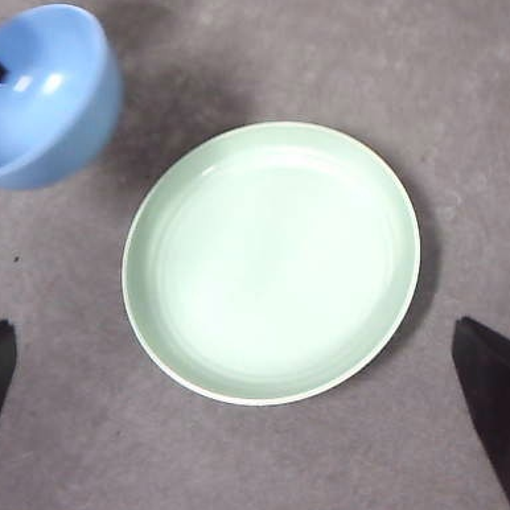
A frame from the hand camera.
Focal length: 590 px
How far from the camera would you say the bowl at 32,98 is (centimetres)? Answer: I'd estimate 43.4 centimetres.
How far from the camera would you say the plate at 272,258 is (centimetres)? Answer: I'd estimate 41.4 centimetres.
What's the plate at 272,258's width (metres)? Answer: Around 0.199 metres, I'd say.
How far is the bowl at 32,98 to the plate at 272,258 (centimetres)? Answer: Somewhere around 20.9 centimetres.
